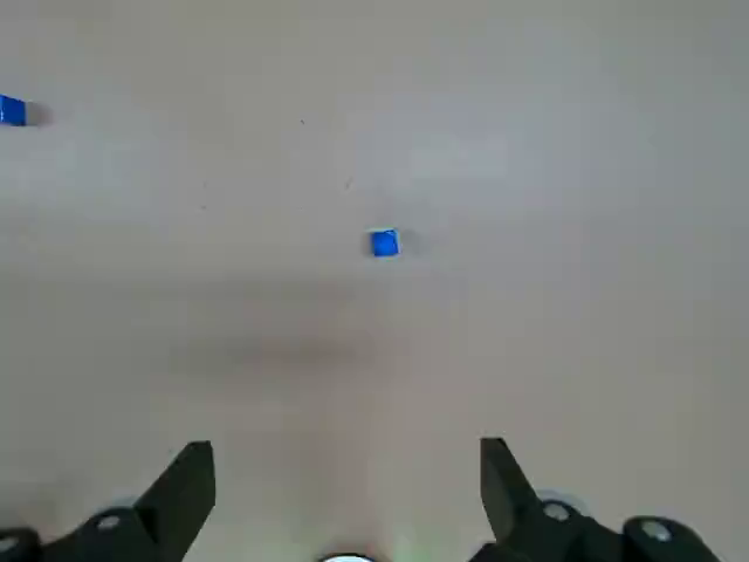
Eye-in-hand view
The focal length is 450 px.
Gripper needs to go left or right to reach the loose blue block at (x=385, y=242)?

right

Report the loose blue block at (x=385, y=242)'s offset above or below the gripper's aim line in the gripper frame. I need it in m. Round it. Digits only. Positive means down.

-0.06

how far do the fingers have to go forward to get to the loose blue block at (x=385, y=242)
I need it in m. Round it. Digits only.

0.42

